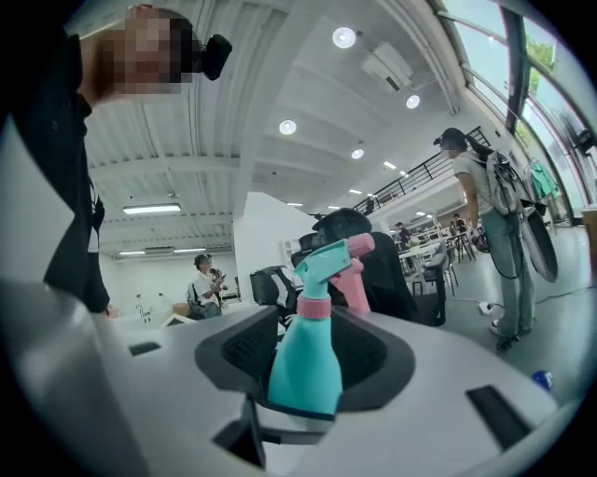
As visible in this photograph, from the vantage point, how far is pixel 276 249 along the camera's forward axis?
3.526 metres

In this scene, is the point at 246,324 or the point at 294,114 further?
the point at 294,114

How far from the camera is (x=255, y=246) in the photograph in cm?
324.1

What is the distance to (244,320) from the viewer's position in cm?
7.3

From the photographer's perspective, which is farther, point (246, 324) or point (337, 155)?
point (337, 155)

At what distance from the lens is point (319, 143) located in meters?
4.233

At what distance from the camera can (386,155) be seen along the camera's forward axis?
431.0 centimetres

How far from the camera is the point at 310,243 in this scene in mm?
1245

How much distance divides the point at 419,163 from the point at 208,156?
576.8cm

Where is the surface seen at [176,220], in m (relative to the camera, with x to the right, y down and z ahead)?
(-3.082, -0.402, 2.741)

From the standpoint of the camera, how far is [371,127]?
12.137 feet

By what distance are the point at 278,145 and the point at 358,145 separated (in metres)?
2.954

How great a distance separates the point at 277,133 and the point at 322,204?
363.9 centimetres

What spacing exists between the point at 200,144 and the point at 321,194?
17.994 feet

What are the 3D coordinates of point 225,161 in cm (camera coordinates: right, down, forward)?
(-112.2, -108.5, 173.5)

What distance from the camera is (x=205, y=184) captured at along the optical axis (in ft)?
7.097

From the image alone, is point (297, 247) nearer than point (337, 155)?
Yes

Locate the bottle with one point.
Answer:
[306,368]
